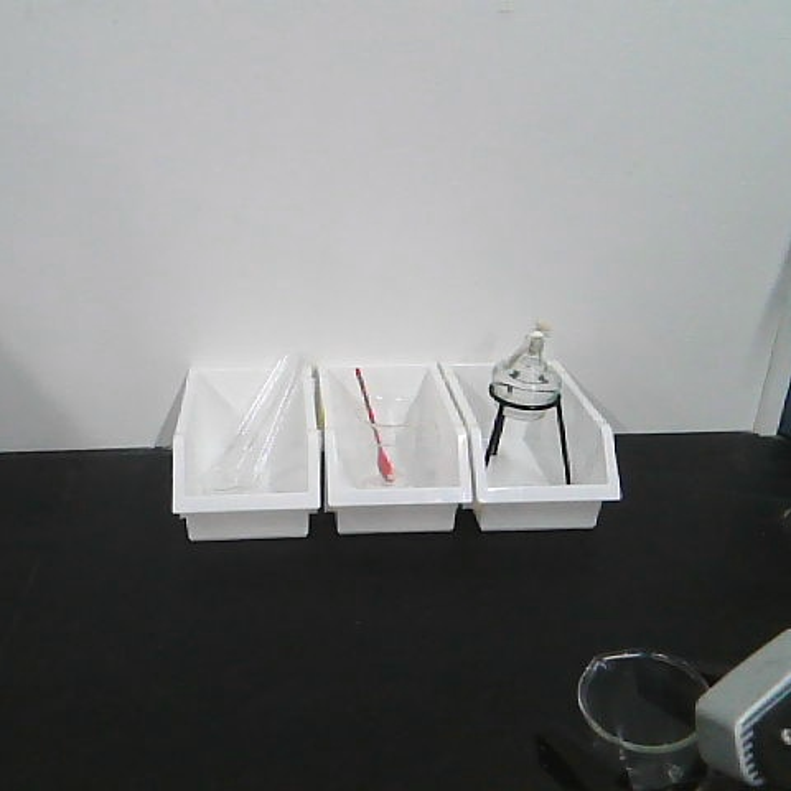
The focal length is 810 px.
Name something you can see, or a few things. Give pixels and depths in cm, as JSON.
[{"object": "small beaker in bin", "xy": [393, 442], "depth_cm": 101.3}, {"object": "red glass dropper", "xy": [384, 463], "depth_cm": 98.5}, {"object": "black metal tripod stand", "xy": [500, 407], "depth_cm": 103.6}, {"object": "clear glass tubes", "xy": [241, 460], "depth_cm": 99.7}, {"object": "glass alcohol lamp", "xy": [528, 368], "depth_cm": 90.4}]
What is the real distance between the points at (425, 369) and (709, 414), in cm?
40.8
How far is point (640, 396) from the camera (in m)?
1.096
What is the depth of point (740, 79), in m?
0.928
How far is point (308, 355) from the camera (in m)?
1.029
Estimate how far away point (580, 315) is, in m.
1.029
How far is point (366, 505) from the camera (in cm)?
85.7
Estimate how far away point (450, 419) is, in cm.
91.9
